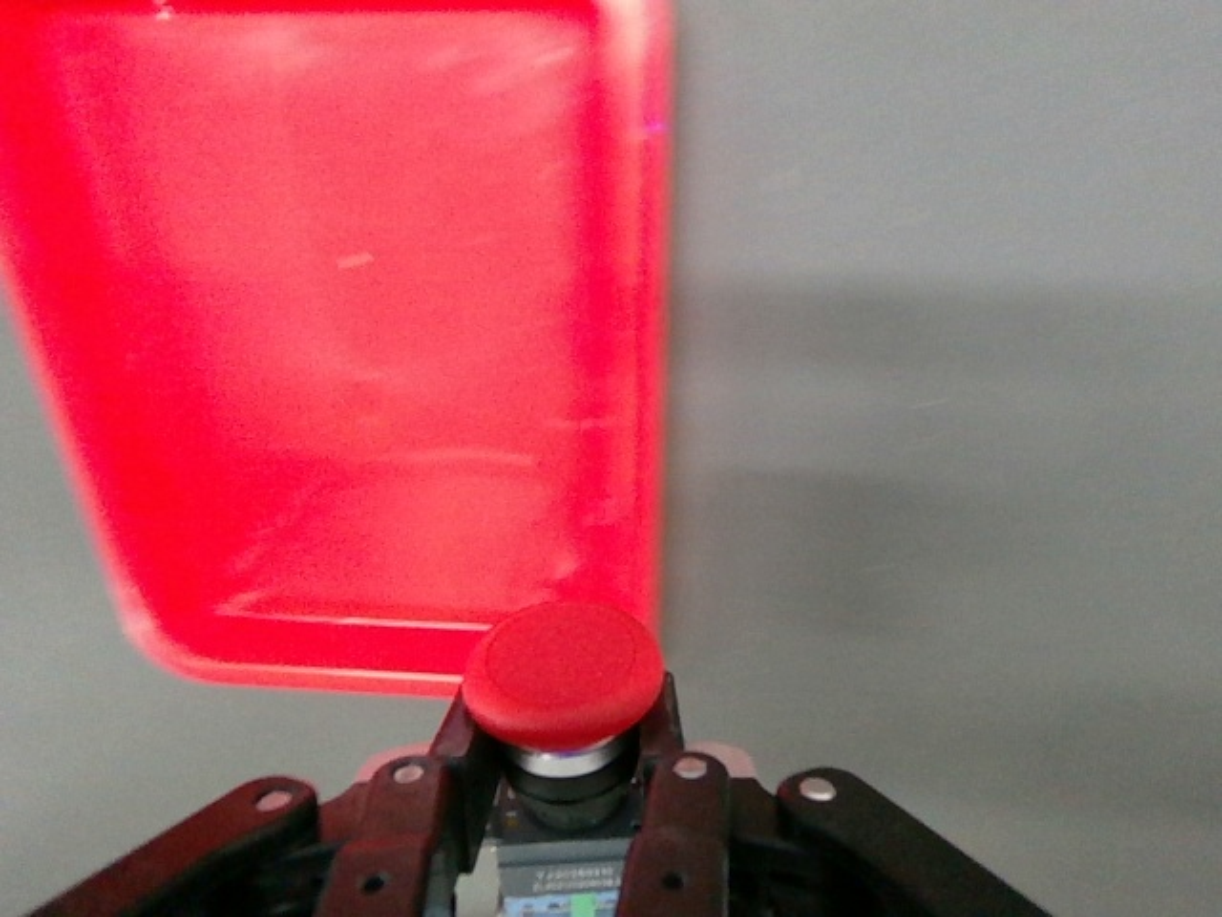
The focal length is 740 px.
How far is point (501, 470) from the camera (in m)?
0.350
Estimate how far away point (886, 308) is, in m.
0.305
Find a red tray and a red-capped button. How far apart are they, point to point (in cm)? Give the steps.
Red tray: at (333, 258), depth ≈ 31.3 cm
Red-capped button: at (562, 677), depth ≈ 13.3 cm
Offset across the image ≈ 16.8 cm
Depth offset = 31.3 - 13.3 = 18.0 cm
Distance = sqrt(offset across the image^2 + depth offset^2) = sqrt(16.8^2 + 18.0^2) = 24.6 cm
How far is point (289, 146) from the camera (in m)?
0.295
